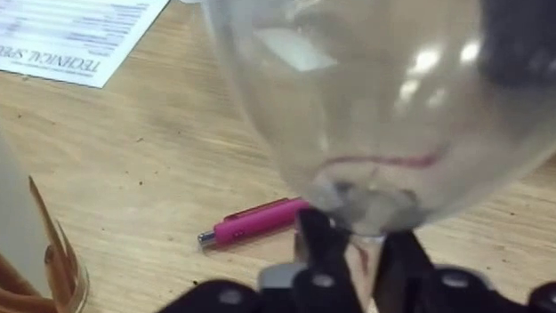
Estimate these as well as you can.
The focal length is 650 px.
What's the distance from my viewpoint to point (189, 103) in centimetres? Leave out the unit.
45.5

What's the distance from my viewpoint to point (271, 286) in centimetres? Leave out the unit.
13.4

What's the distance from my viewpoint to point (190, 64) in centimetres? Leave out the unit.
48.5

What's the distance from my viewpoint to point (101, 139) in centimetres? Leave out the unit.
43.8

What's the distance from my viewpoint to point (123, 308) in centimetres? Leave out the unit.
34.2

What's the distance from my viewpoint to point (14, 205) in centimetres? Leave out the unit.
28.3

